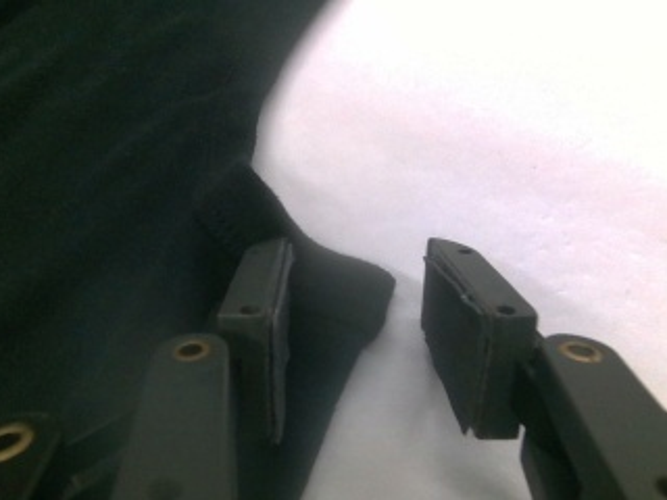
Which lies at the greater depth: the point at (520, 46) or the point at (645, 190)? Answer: It would be the point at (520, 46).
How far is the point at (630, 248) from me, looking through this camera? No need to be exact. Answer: I'd estimate 14 centimetres.
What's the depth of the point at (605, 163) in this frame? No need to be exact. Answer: That's 15 centimetres.
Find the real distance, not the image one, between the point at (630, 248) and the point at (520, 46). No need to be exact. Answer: approx 8 centimetres
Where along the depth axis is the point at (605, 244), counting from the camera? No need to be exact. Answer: 14 centimetres.
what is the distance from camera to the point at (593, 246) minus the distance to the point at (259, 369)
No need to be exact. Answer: 7 centimetres behind.
